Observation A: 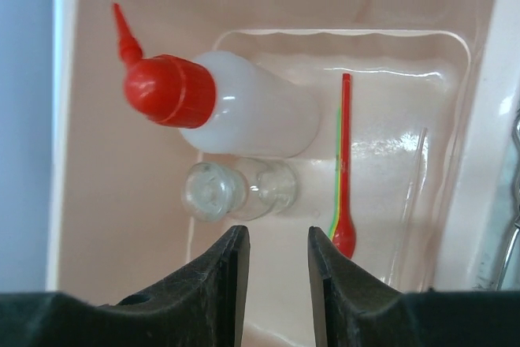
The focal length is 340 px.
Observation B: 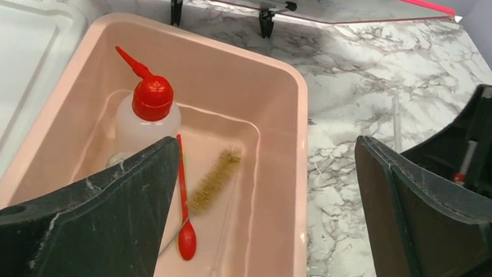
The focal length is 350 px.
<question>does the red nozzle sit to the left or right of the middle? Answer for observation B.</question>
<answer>left</answer>
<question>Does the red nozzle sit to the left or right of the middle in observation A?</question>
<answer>left</answer>
